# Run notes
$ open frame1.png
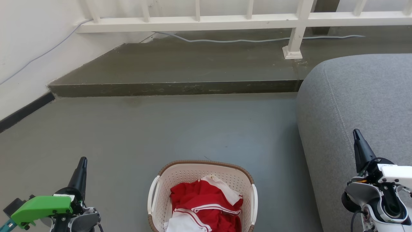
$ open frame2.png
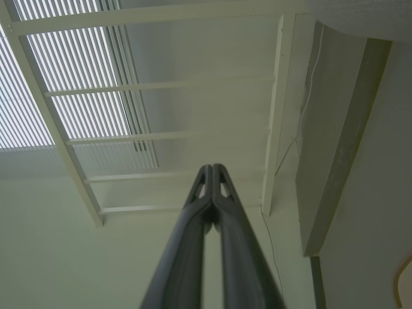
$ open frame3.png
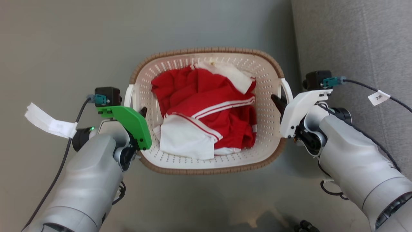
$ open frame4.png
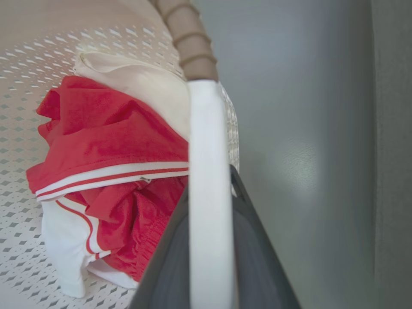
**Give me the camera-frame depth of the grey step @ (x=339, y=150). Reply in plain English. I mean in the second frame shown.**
Somewhere near 69.1 centimetres.

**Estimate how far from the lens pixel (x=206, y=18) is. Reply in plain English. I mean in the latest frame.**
Looks like 36.1 centimetres.

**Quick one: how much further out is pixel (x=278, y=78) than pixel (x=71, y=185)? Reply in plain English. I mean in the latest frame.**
16.6 centimetres more distance.

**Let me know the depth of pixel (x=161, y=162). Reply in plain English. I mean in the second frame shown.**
It's 114.0 centimetres away.

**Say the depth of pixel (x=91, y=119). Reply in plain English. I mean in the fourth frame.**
Estimated at 16.4 centimetres.

